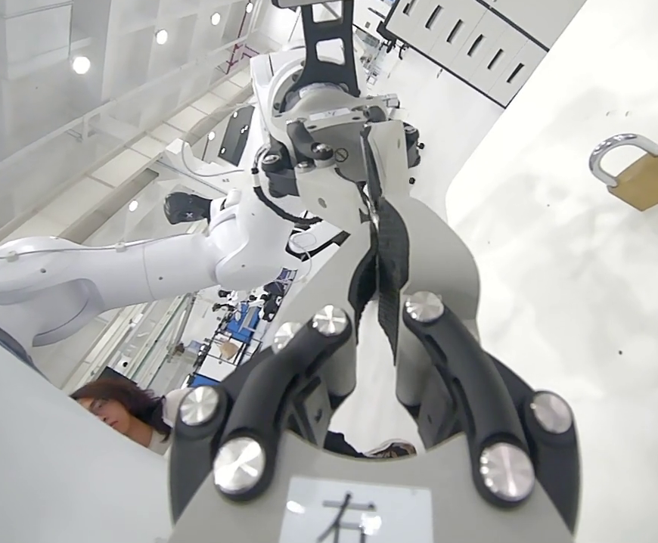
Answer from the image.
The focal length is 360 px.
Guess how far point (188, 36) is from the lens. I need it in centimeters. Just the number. 488.9
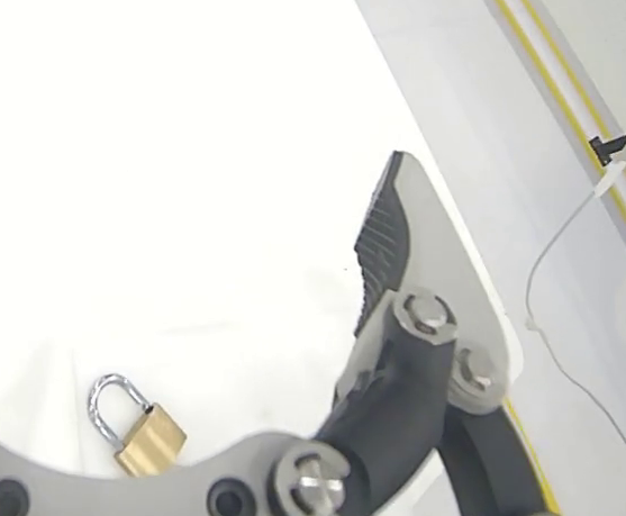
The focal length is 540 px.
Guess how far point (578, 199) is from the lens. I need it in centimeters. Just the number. 294.2
